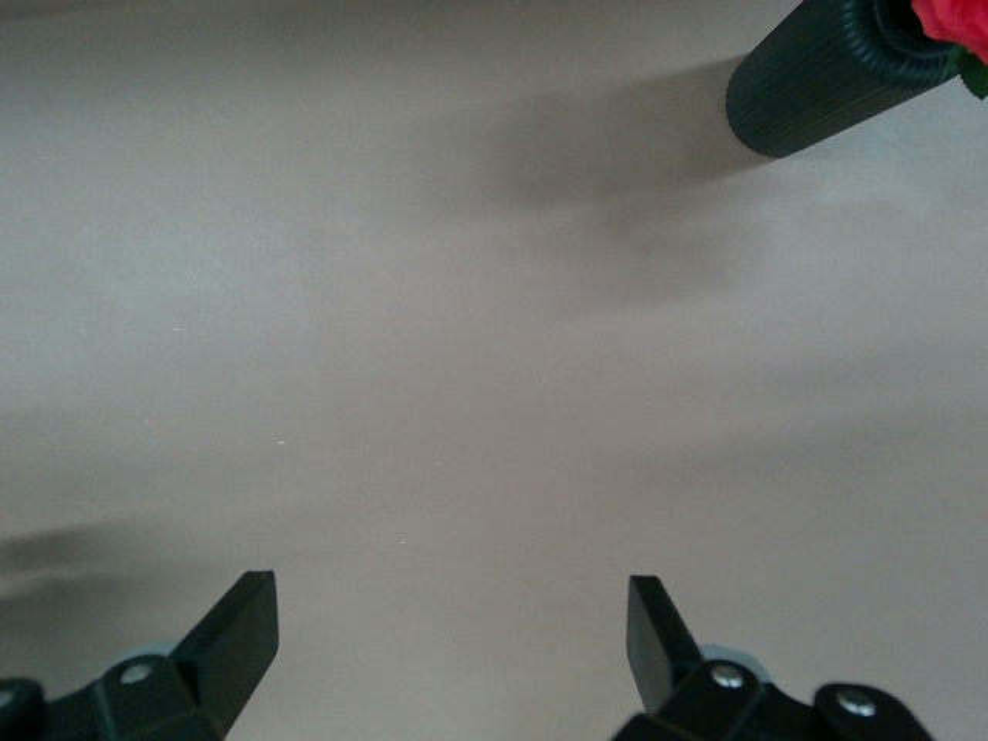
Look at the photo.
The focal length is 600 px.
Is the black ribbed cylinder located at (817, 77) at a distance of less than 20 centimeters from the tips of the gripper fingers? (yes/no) no
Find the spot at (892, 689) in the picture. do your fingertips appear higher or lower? higher
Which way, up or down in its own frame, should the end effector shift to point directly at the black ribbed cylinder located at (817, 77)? up
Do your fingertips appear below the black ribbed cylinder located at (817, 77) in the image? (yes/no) yes
